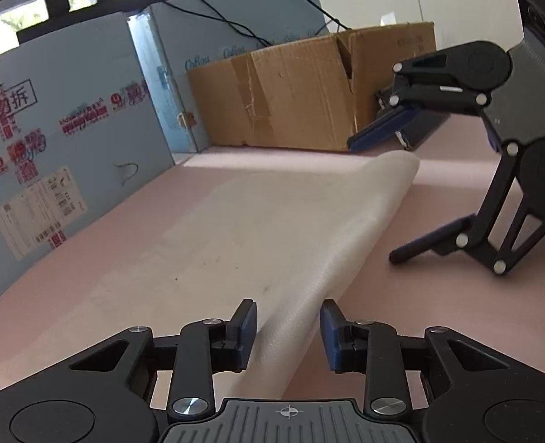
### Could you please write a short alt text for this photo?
Two robot grippers work around a pale, cloth-like sheet on a table, with boxes in the background.

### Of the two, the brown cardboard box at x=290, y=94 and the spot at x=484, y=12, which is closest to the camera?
The brown cardboard box at x=290, y=94.

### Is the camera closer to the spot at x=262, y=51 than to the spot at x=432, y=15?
Yes.

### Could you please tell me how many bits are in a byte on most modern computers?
Eight bits

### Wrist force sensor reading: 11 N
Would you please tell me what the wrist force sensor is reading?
The wrist force sensor is reading 11 N.

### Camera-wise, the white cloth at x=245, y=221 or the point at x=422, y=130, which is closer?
The white cloth.

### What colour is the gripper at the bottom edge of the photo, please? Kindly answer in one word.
Black

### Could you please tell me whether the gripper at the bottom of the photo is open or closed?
The gripper is open, with a gap between its two fingers.

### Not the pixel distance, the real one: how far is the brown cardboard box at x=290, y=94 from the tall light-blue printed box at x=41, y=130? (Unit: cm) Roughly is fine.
Approx. 34 centimeters.

